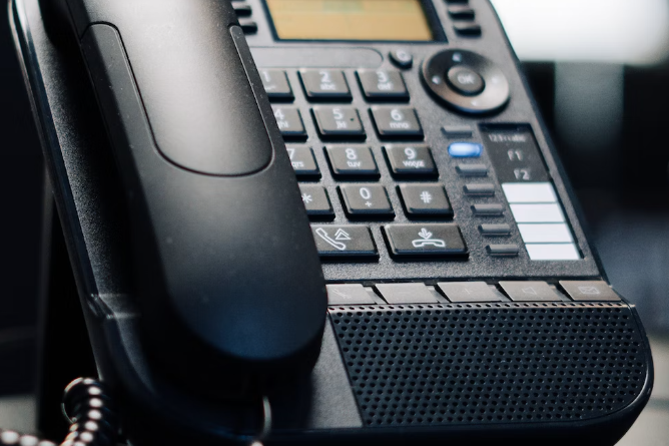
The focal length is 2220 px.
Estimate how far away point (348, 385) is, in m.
0.647
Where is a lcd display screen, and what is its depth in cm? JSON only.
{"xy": [346, 9], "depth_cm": 75.5}
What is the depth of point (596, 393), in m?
0.667
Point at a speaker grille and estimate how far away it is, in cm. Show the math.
Pixel: (489, 361)
Endpoints: (346, 361), (647, 361)
Size in the image = 647 - 346 = 301 px
True size ≈ 9.0 cm
Distance from the camera = focal length × true size / size in the image = 2220 × 9.0 / 301 = 66.4 cm
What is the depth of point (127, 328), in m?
0.642
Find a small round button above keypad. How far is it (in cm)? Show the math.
Pixel: (466, 81)
Endpoints: (422, 66), (509, 97)
Size in the image = √((509 - 422)² + (97 - 66)²) = 92 px
True size ≈ 3.1 cm
Distance from the camera = focal length × true size / size in the image = 2220 × 3.1 / 92 = 74.8 cm
